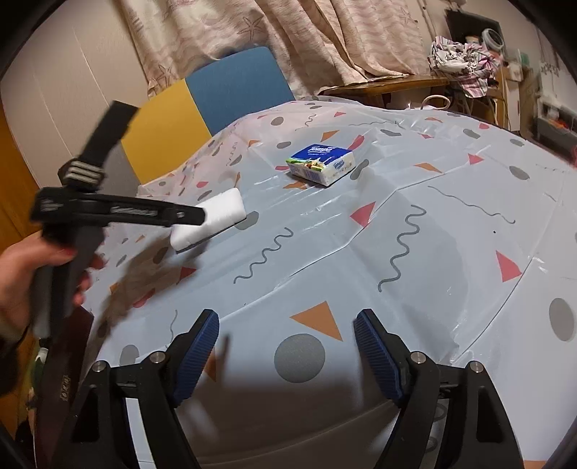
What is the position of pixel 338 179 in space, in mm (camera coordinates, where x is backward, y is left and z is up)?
(-242, -59, 83)

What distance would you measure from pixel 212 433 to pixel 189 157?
0.928 metres

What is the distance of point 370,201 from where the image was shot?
0.182m

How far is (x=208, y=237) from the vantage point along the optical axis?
25.4 cm

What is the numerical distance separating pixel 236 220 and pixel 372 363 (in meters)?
0.207

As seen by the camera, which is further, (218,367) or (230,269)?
(230,269)

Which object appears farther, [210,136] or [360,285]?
[210,136]

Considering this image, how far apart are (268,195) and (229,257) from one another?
0.101 metres

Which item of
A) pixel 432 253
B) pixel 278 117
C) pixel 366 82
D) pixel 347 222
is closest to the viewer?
pixel 432 253

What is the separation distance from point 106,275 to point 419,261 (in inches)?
18.42

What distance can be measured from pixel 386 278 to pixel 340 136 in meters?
0.256

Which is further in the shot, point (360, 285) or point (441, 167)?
point (441, 167)

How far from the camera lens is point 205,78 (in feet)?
2.189

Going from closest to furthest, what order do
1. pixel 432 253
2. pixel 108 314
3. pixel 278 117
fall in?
pixel 432 253, pixel 108 314, pixel 278 117

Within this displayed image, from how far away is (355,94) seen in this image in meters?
0.649

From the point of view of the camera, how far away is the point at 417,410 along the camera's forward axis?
0.045 metres

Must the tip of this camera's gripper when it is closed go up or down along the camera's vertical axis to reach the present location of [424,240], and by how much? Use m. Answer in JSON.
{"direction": "up", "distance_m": 0.044}

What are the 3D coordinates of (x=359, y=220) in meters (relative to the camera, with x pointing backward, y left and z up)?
(-0.178, -0.060, 0.026)

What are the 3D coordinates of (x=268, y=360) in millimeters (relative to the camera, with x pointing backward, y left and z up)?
(-125, 11, -67)

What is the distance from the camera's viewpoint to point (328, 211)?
0.207 metres

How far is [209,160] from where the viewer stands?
526mm

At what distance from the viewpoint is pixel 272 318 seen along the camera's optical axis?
0.148m

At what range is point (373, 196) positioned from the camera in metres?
0.184

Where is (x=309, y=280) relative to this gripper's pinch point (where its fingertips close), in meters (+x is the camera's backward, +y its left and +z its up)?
(-0.030, -0.015, 0.016)

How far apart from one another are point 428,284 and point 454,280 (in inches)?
0.76

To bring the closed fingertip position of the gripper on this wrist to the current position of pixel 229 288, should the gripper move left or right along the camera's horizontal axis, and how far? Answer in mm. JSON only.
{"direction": "left", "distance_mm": 49}

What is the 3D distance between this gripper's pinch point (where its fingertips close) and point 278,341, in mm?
21
